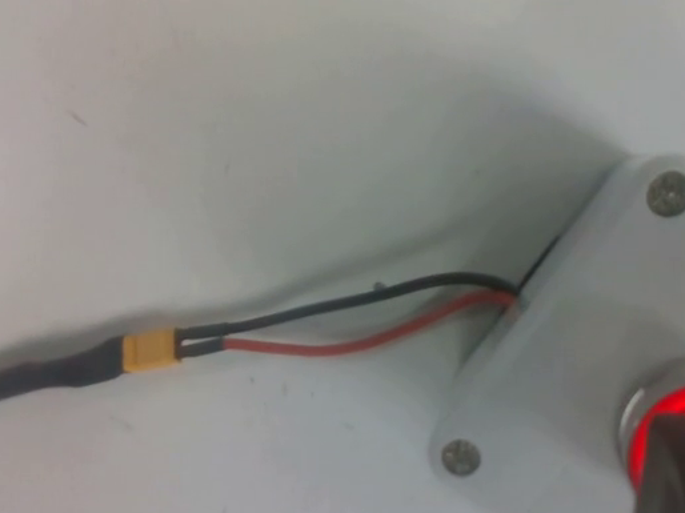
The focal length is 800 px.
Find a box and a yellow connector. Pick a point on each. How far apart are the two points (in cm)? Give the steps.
Box: at (564, 341), depth ≈ 14.5 cm
Yellow connector: at (151, 352), depth ≈ 22.8 cm
Offset in the image plane ≈ 9.9 cm
Depth offset = 22.8 - 14.5 = 8.3 cm
Straight-line distance = √(offset in the image plane² + depth offset²) = √(9.9² + 8.3²) = 12.9 cm
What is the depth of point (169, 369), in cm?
23.4
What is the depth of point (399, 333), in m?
0.22
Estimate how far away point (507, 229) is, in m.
0.21
